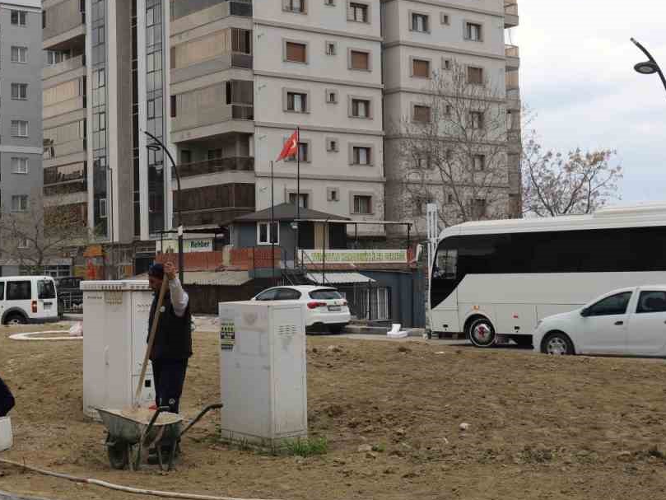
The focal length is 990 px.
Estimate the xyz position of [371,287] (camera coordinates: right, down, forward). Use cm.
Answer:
(156, 155, 4080)

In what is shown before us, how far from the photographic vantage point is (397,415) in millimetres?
10465

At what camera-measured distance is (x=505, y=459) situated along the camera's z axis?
29.5ft

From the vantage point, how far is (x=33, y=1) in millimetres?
75258

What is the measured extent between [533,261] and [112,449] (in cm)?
1641

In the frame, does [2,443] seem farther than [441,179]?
No

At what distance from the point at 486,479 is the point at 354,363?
5.62m

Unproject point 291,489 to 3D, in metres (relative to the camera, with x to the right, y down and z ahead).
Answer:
(-0.34, 1.93, 7.99)

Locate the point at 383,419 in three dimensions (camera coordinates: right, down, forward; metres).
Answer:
(0.52, 1.77, 10.39)

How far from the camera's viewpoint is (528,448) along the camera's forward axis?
922cm

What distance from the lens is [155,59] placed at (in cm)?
5808

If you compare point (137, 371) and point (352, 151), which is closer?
point (137, 371)

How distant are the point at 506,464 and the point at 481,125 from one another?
43.9 metres

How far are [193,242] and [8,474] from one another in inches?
1733

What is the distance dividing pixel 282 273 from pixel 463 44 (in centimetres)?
2619

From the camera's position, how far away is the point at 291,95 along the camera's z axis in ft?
178

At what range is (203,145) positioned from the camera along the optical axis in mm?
55525

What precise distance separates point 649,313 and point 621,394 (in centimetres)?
746

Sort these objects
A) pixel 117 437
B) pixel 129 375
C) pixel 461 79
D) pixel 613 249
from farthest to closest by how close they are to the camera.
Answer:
pixel 461 79 → pixel 613 249 → pixel 129 375 → pixel 117 437

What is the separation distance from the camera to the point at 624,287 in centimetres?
2155

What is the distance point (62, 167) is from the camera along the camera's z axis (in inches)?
2568

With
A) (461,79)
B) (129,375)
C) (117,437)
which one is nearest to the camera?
(117,437)

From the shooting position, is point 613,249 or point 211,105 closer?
point 613,249
